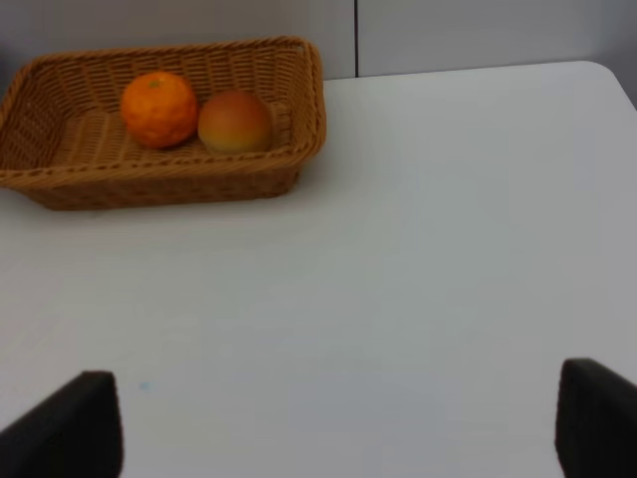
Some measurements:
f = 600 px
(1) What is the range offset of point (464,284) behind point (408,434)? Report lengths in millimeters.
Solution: Roughly 80 mm
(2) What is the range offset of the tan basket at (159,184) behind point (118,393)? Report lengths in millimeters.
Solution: Roughly 86 mm
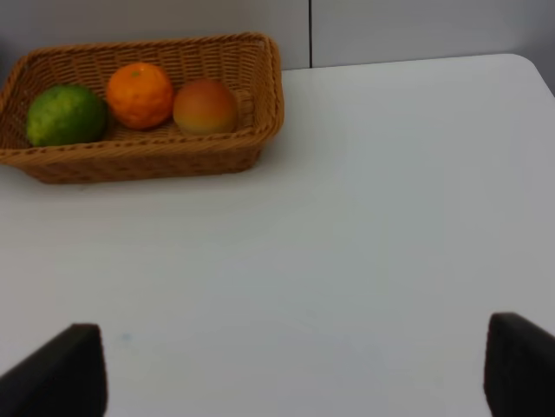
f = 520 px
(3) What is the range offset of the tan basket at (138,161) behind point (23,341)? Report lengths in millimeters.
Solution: Roughly 77 mm
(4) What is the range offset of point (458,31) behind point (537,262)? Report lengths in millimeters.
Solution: Roughly 199 mm
